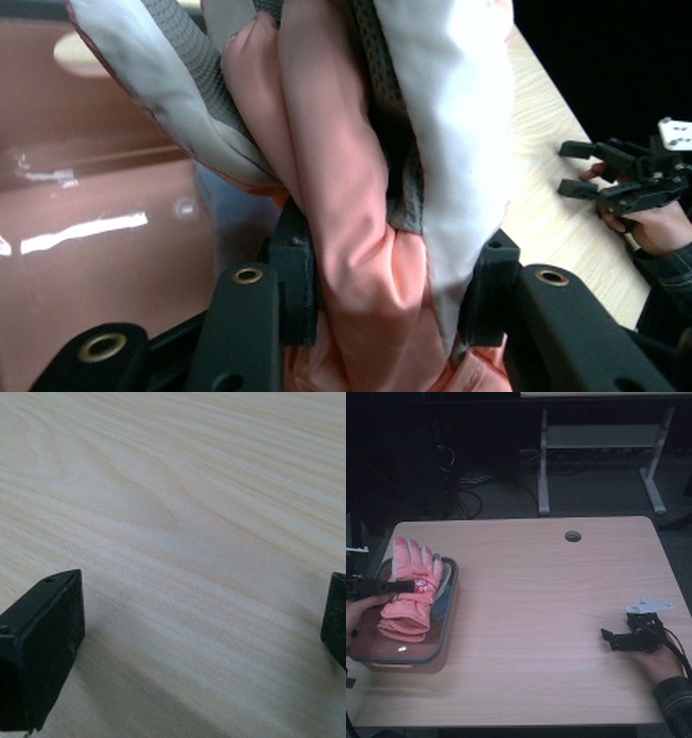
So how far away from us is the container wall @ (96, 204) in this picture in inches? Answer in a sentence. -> The container wall @ (96, 204) appears at a camera distance of 7 inches.
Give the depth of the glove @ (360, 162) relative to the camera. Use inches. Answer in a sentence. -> The range from the camera to the glove @ (360, 162) is 3 inches.
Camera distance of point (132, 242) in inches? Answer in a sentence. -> The estimated depth of point (132, 242) from the camera is 7 inches.
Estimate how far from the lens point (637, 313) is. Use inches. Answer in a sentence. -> From the lens, point (637, 313) is about 18 inches away.
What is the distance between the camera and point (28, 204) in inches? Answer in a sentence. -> The distance between the lens and point (28, 204) is 7 inches.
